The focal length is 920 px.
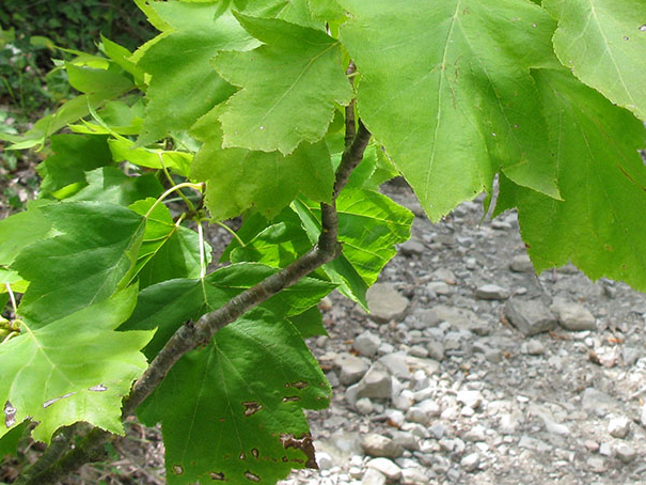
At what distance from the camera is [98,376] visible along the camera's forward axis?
81 cm

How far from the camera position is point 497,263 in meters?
3.75

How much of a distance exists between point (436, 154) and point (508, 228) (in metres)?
3.37

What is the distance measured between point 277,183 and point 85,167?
0.48m

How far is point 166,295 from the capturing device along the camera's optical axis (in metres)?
0.98

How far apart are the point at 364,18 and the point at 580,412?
2.63 meters

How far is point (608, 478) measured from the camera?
9.32ft

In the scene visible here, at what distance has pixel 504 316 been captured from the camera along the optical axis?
11.4ft

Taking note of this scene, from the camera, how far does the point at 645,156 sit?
13.8ft

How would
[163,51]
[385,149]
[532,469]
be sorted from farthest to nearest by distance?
1. [532,469]
2. [163,51]
3. [385,149]

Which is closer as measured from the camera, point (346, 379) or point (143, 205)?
point (143, 205)

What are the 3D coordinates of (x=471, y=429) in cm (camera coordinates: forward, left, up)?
(299, -47, -59)

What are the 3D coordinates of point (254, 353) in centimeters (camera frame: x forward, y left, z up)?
(98, 7, -11)

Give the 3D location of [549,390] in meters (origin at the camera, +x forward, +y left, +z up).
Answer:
(3.14, -0.76, -0.49)

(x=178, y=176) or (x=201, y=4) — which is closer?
(x=201, y=4)

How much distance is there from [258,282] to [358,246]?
17 centimetres

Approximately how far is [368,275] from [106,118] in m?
0.38

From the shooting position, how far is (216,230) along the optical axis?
3028 mm

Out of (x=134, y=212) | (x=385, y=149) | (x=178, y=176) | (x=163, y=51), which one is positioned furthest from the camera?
(x=178, y=176)

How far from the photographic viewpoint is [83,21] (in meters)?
3.94

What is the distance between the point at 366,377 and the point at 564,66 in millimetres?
2504

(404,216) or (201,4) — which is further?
(404,216)

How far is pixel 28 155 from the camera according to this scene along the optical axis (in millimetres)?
3270
